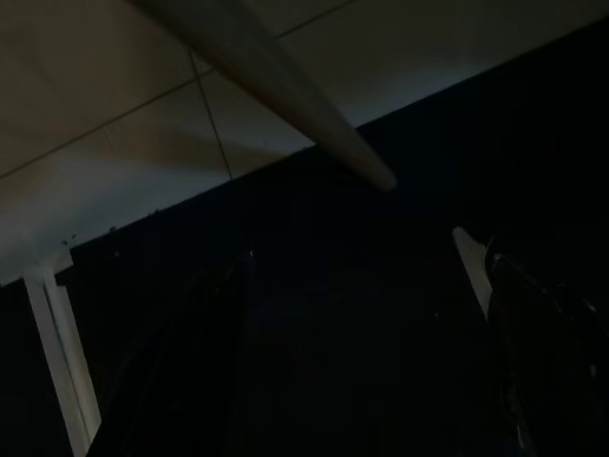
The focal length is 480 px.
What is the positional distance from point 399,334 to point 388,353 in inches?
1.19

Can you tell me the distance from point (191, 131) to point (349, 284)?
0.353m

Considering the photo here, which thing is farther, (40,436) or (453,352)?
(40,436)

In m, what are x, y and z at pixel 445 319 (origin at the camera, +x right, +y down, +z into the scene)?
(0.188, 0.121, 0.638)

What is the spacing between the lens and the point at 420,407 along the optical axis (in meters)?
0.645

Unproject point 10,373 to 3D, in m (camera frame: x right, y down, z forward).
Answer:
(-0.508, 0.251, 0.873)

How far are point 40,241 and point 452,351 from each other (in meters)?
0.710

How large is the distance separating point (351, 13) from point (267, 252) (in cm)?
37.6

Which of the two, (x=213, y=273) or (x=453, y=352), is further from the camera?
(x=453, y=352)

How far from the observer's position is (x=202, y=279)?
0.315 feet

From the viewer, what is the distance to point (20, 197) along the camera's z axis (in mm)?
893

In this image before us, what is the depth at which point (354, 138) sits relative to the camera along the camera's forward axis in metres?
0.528

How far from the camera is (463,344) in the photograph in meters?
0.628

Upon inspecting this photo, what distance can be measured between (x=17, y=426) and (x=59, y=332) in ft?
0.595

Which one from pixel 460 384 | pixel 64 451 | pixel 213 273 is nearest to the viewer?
pixel 213 273

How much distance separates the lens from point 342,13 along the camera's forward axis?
0.708 metres

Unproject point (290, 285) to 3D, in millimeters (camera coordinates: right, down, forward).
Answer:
(-19, 83, 710)

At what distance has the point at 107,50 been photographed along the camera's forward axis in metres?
0.854

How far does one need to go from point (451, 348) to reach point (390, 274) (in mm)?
126

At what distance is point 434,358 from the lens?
0.640m

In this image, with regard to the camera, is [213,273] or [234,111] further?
[234,111]

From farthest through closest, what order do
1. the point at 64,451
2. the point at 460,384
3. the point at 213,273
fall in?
the point at 64,451 → the point at 460,384 → the point at 213,273

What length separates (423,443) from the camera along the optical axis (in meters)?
0.643
